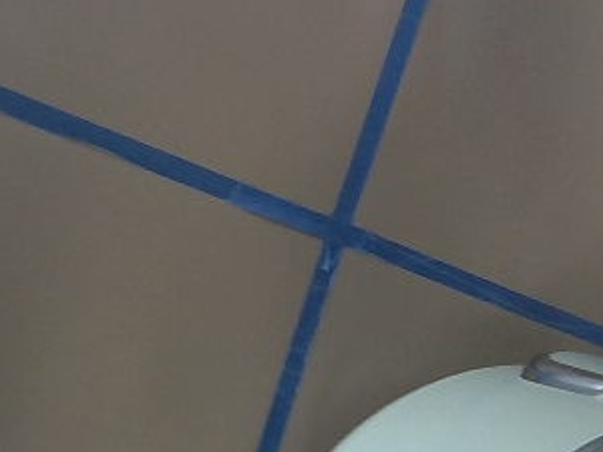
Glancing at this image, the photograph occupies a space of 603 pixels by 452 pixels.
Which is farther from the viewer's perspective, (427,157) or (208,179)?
(427,157)

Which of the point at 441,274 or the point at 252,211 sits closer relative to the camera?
the point at 252,211

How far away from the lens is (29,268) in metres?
0.355

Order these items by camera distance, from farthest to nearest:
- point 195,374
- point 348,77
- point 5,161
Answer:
point 348,77
point 195,374
point 5,161

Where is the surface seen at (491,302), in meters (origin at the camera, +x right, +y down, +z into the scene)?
(0.088, 0.036, 0.433)

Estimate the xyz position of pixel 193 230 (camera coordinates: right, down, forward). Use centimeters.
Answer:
(-4.4, 0.2, 38.0)

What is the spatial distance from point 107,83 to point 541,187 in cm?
20.8

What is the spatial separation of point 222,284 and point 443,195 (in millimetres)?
112

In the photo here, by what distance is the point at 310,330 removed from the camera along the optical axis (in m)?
0.398

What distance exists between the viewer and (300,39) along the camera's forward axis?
1.317 ft

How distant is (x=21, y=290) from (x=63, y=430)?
5.7cm

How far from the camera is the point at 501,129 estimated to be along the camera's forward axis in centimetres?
43.8

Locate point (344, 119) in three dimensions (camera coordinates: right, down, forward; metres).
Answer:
(0.019, -0.046, 0.408)

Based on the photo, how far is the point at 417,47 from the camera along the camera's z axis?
42.3 cm

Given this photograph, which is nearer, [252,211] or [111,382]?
[111,382]

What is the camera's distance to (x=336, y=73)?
407 millimetres

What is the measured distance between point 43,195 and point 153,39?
7.7 cm

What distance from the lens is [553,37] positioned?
45.1cm

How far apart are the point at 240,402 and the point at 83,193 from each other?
0.107m

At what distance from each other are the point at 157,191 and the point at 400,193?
0.110 metres

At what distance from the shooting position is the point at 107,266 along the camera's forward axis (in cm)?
36.6

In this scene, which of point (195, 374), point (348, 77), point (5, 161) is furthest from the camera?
point (348, 77)

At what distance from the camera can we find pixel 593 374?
34.8 cm
